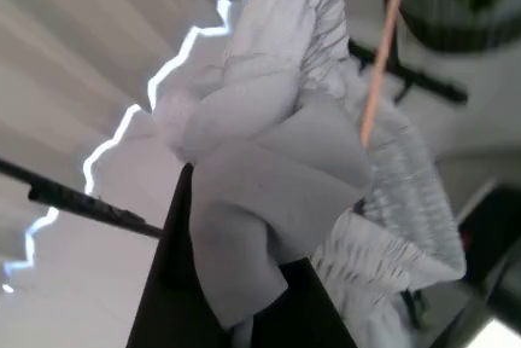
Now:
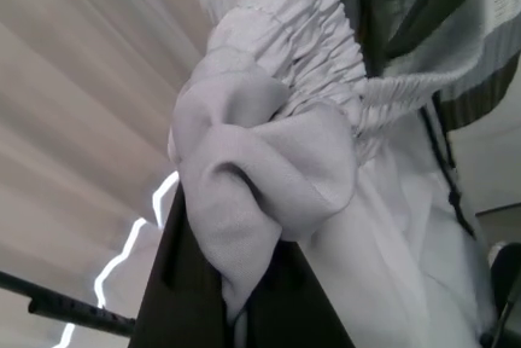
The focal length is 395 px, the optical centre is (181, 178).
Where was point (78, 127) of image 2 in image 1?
out of view
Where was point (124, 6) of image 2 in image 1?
out of view
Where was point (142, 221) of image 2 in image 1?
[136, 108]
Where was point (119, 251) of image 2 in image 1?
[111, 137]
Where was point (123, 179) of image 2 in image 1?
[121, 62]
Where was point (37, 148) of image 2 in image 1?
[31, 17]
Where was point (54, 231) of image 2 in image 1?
[46, 110]
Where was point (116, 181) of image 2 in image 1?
[113, 64]
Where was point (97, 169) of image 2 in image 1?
[94, 49]
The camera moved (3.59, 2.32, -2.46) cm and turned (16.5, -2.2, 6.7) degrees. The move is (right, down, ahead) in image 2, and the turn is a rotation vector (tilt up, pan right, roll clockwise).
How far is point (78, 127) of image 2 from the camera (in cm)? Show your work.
Match in image 1: out of view, so can't triangulate
Depth by eye ≈ 128.3 cm
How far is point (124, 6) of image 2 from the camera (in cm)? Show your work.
Match in image 1: out of view, so can't triangulate
Depth by eye ≈ 124.0 cm
